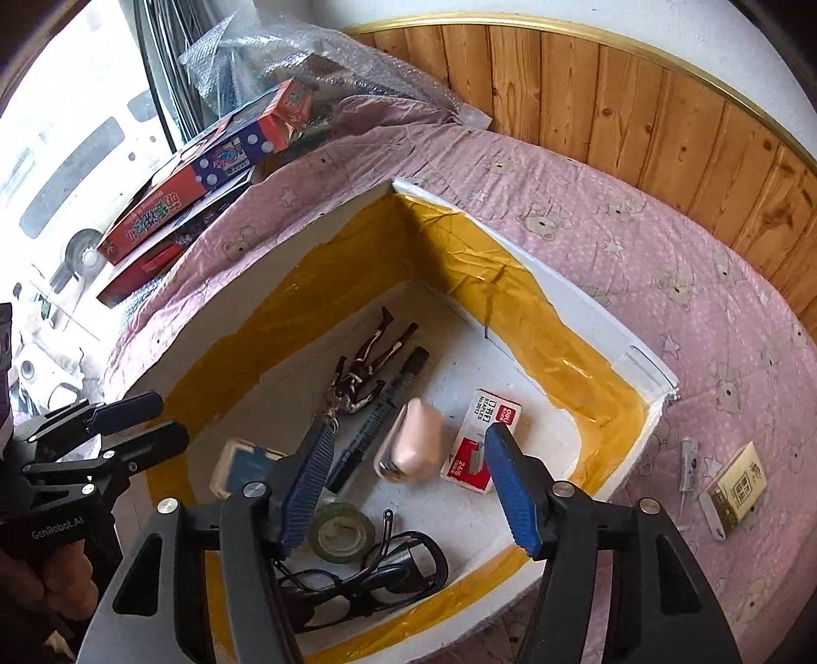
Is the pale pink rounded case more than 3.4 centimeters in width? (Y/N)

Y.

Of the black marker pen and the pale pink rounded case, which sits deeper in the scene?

The black marker pen.

